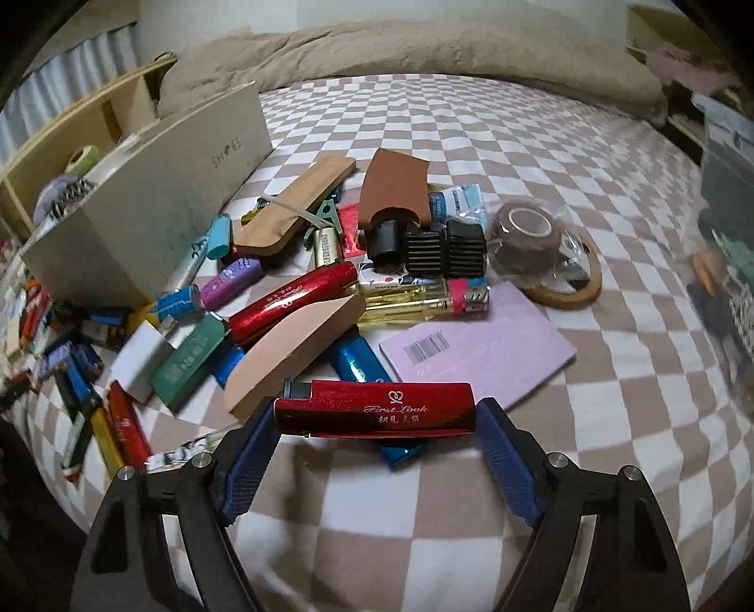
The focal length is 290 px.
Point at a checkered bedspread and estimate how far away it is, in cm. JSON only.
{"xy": [336, 532], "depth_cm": 10.1}
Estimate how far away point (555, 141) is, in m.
0.327
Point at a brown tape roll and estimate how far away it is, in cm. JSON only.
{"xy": [522, 237], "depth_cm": 15.2}
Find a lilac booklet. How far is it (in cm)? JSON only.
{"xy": [506, 353], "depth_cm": 14.2}
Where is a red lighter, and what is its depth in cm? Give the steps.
Location: (325, 408)
Edge pixels: (374, 437), (375, 382)
Apparent size = √((375 - 374)² + (437 - 382)²) = 55 px
Real size ≈ 2.1 cm
Depth = focal length · real size / apparent size = 290 · 2.1 / 55 = 11.1 cm
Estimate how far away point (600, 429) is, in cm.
11.2
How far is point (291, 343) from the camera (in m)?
0.141
